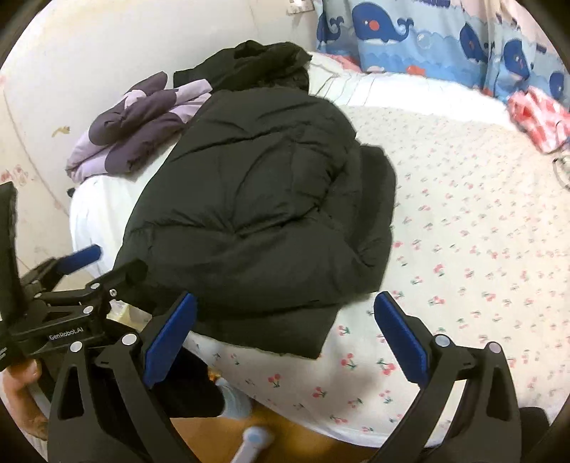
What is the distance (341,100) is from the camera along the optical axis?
68.0 centimetres

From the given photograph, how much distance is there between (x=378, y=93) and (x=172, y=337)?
0.946 metres

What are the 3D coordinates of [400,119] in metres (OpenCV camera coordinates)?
(0.388, -0.378, 0.585)

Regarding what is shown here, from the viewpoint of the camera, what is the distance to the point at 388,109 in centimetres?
63.1

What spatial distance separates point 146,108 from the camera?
0.333 m

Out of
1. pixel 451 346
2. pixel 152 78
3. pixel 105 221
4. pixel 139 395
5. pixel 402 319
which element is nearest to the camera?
pixel 139 395

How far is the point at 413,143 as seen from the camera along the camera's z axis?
1.626ft

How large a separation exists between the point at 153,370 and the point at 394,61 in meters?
1.205

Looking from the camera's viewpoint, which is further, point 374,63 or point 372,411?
point 374,63

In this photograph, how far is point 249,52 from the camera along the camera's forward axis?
60.8cm

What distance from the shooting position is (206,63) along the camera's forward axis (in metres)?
0.625

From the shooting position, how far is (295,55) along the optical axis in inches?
23.37

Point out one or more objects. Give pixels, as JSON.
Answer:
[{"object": "bed", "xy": [481, 221]}, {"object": "black puffer jacket", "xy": [257, 199]}]

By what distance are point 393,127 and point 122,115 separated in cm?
71.7

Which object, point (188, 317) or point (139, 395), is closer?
point (139, 395)

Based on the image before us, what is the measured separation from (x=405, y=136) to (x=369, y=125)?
12.2 cm

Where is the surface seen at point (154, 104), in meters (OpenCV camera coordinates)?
(-0.268, -0.268, 0.341)

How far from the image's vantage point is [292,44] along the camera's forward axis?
578 millimetres
